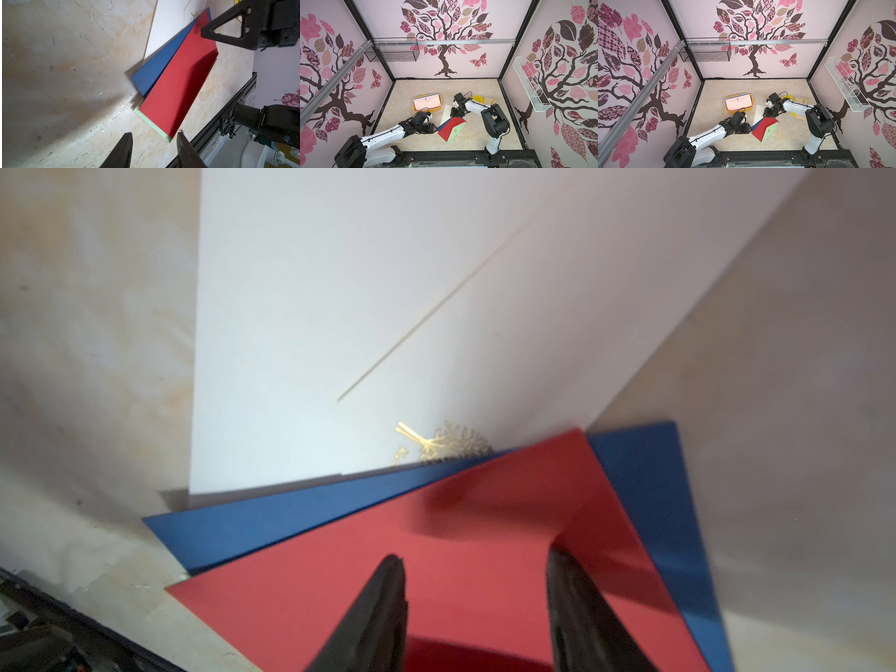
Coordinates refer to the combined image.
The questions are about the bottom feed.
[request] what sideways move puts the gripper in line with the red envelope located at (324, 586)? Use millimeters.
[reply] Estimate: 65 mm left.
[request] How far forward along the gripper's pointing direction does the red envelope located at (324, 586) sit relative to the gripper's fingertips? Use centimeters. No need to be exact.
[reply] Around 3 cm to go.
